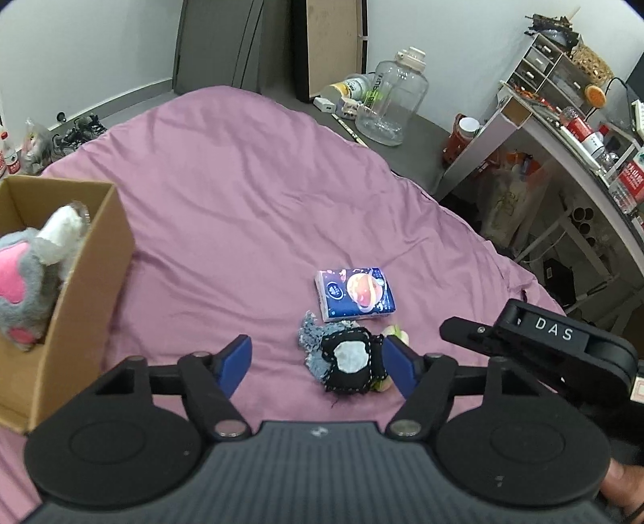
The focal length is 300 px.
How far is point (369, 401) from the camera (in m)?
0.248
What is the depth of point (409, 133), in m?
0.695
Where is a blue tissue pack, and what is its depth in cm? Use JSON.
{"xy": [354, 293], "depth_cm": 29.6}
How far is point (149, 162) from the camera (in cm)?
34.2
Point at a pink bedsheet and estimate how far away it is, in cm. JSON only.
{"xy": [242, 194], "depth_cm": 35.4}
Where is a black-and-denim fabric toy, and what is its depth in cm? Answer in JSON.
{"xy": [346, 361], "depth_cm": 23.5}
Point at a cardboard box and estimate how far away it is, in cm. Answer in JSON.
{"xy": [77, 290], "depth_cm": 15.3}
